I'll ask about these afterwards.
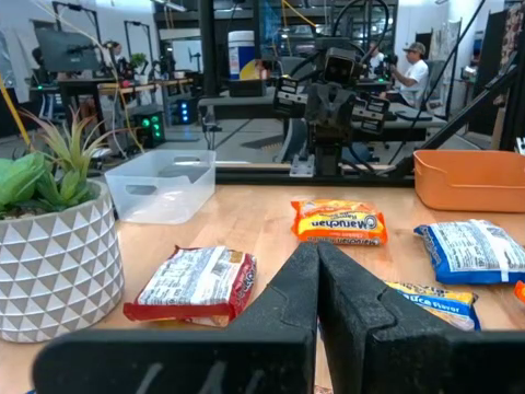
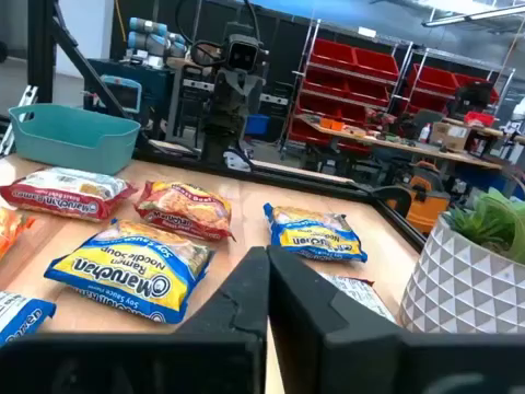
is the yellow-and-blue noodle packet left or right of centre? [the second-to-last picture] right
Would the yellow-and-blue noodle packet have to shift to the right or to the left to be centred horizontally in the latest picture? right
